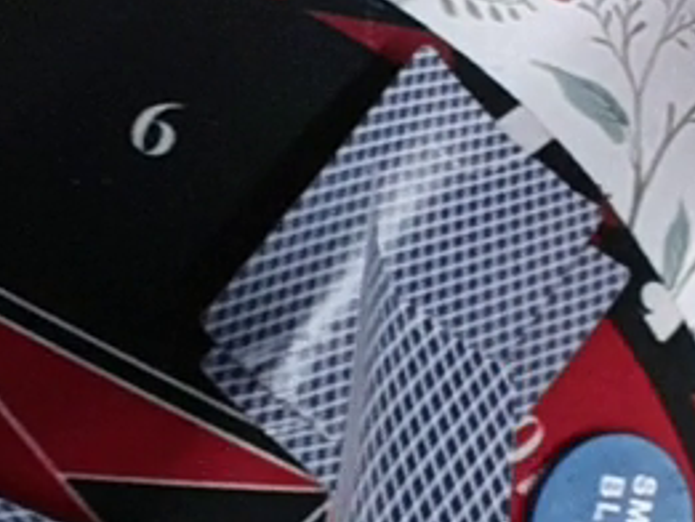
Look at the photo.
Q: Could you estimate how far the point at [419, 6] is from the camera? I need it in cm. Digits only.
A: 22.3
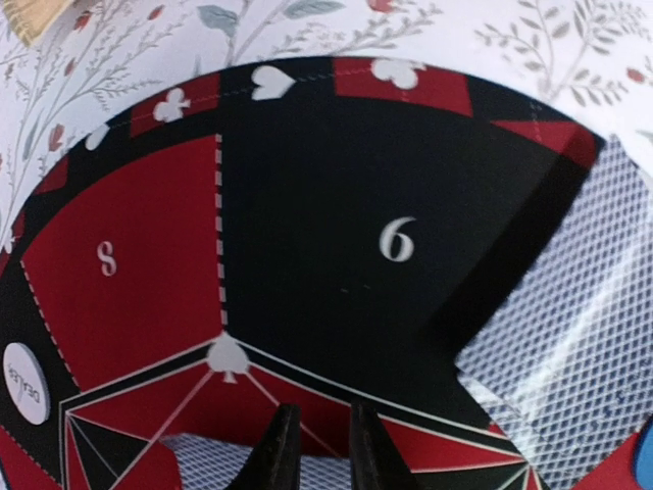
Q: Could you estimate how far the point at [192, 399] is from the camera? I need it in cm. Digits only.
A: 11.1
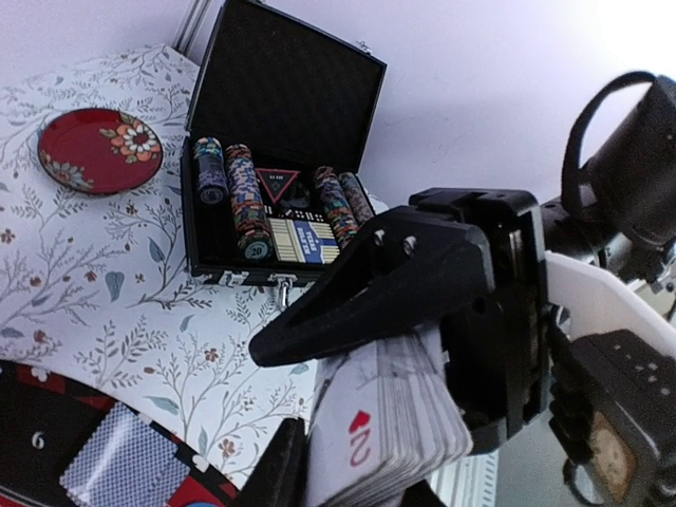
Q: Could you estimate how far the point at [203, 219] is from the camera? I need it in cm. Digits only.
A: 39.1
